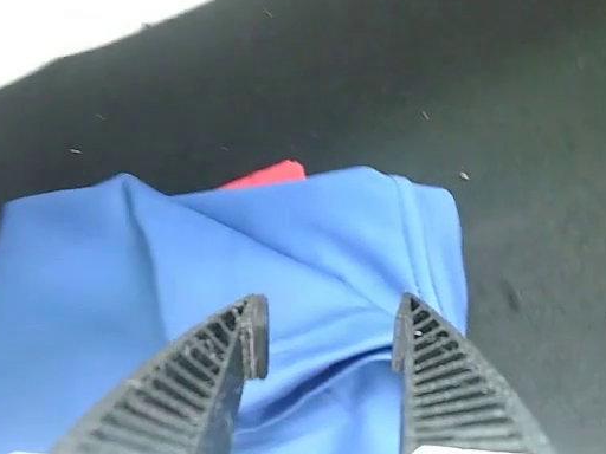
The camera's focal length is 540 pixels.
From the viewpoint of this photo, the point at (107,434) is 84 millimetres away.
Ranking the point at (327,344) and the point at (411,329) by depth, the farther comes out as the point at (327,344).
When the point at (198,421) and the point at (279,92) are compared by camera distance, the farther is the point at (279,92).
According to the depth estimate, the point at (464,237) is 223 millimetres from the camera.
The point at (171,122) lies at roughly 254 millimetres from the camera.
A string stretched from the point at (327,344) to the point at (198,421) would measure 100 millimetres.
